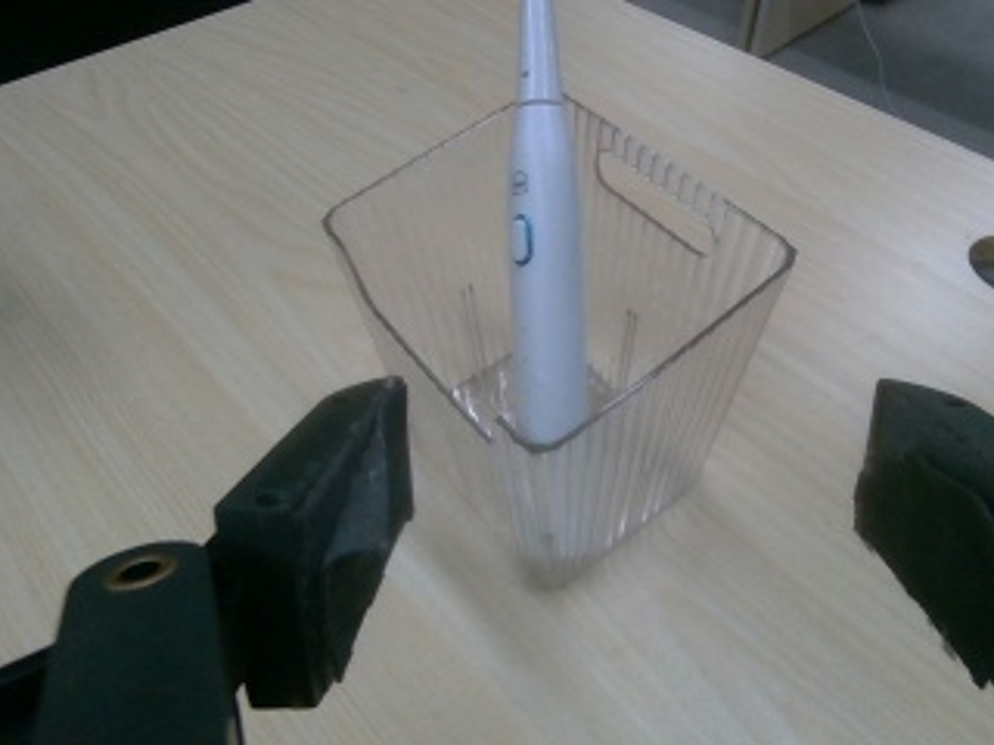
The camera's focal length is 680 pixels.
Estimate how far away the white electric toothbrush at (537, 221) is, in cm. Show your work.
Actual span ≈ 2.1 cm
Endpoints: (513, 222), (579, 221)
Span in pixels = √((579 − 513)² + (222 − 221)²) = 66 px
Depth = focal length × actual span ÷ span in pixels = 680 × 2.1 ÷ 66 = 21.6 cm
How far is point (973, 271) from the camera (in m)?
0.342
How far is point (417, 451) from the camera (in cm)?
27.4
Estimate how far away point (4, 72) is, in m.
0.500
